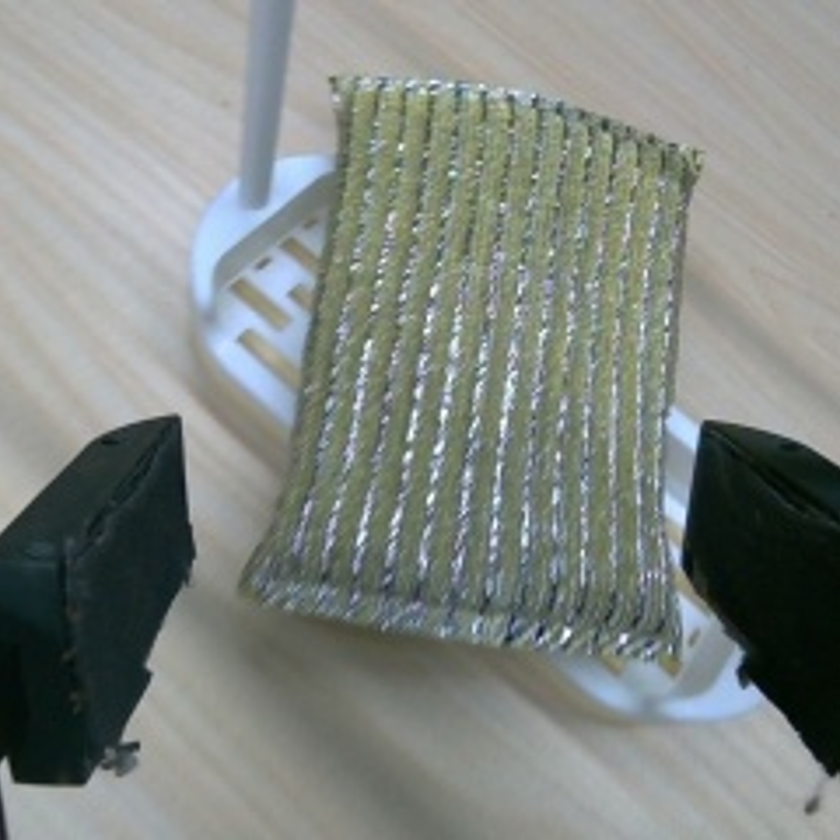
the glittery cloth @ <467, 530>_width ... 0.081 meters
